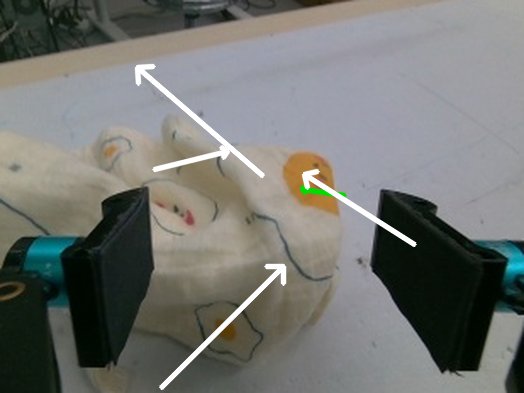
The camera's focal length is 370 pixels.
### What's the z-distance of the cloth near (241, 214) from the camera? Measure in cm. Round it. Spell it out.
Fourteen centimetres.

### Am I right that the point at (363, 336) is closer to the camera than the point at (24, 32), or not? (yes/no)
Yes.

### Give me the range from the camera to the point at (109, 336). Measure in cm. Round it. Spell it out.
Seven centimetres.

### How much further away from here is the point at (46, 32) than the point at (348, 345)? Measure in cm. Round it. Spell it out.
One hundred sixteen centimetres.

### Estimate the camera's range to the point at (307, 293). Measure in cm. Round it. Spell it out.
Thirteen centimetres.

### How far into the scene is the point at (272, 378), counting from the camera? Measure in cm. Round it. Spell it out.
Sixteen centimetres.

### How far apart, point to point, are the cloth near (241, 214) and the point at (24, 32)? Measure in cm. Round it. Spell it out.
One hundred fifty-six centimetres.

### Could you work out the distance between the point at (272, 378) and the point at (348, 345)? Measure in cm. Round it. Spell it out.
Four centimetres.

